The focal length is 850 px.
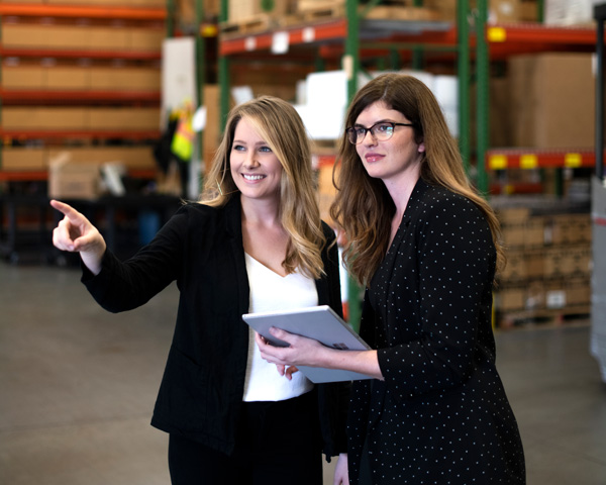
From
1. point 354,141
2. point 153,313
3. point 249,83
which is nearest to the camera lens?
point 354,141

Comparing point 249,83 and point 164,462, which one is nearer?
point 164,462

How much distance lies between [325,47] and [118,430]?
460 cm

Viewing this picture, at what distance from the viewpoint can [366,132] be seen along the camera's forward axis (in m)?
1.96

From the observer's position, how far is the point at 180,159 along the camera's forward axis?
411 inches

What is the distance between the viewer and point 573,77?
6.73 meters

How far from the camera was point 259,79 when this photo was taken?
1014cm

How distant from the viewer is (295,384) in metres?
2.19

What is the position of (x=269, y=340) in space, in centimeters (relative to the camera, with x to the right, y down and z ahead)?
(-8, 22, 192)

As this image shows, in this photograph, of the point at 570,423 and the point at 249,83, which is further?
the point at 249,83

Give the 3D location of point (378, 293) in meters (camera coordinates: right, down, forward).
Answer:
(0.17, 0.12, 1.95)

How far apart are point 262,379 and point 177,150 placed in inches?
332

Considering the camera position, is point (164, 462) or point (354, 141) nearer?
point (354, 141)

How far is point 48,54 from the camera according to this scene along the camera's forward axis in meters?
11.8

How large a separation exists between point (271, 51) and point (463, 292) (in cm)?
649

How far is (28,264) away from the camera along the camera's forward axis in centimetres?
1030

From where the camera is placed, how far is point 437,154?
1.91 m

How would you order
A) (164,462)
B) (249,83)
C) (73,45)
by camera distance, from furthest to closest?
(73,45), (249,83), (164,462)

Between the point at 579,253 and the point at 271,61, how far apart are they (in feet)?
11.7

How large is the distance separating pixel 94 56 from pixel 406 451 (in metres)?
11.0

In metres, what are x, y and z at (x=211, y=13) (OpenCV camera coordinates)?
(-1.15, -2.88, 10.73)

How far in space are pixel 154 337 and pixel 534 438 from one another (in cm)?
322

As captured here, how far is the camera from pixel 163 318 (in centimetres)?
727
